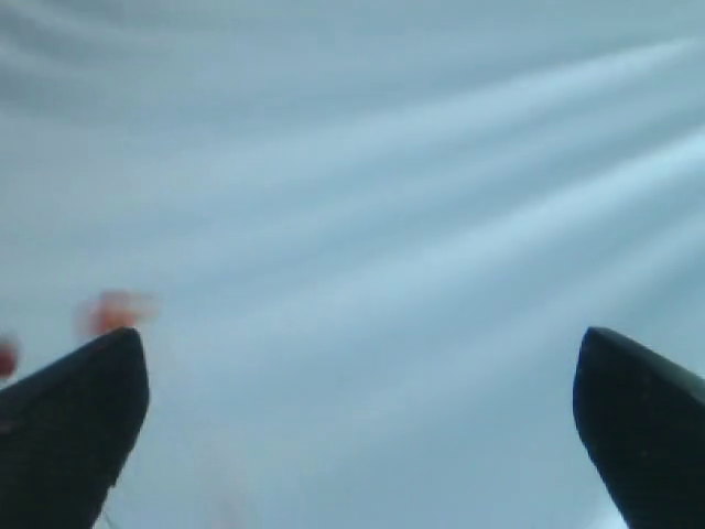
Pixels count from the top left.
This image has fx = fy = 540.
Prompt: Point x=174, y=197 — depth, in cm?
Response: Close to 70.8 centimetres.

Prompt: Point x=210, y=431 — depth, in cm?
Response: Close to 60.6 centimetres.

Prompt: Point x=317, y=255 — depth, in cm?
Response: Close to 63.8 centimetres.

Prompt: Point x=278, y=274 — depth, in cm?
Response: Close to 64.3 centimetres.

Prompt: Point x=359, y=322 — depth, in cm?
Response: Close to 59.7 centimetres.

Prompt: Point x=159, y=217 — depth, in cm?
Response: Close to 70.2 centimetres.

